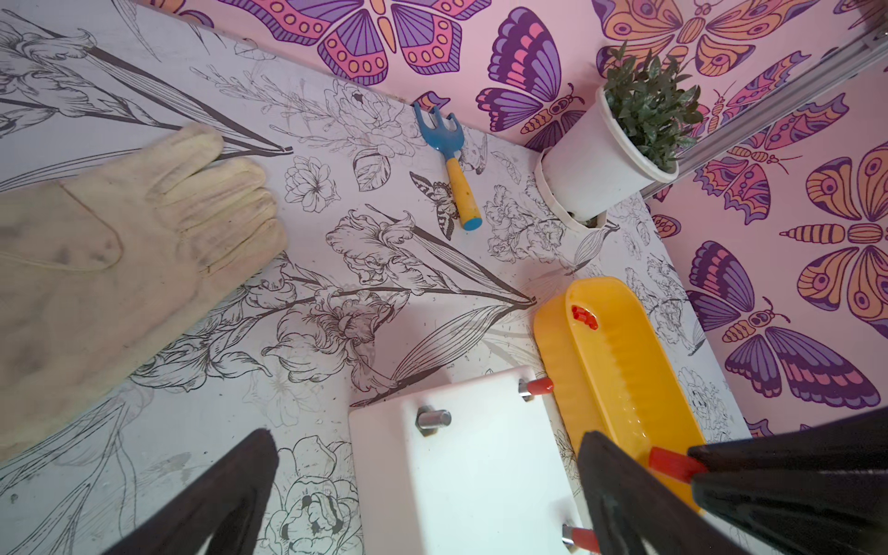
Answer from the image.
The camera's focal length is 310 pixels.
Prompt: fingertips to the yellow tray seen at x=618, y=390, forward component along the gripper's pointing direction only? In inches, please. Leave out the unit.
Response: 9.8

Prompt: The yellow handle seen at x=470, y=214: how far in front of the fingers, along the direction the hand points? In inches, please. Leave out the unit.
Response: 12.4

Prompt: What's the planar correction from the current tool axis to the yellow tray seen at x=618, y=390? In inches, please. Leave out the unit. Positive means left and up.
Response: (-10.2, -9.4)

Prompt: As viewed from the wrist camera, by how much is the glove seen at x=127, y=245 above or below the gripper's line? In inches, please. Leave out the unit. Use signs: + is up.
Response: 0.1

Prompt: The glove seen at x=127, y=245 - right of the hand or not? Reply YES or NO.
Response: NO.

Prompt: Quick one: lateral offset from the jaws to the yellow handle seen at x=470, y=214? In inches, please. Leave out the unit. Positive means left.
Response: -2.0

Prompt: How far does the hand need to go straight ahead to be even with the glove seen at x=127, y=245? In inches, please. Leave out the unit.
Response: 5.8

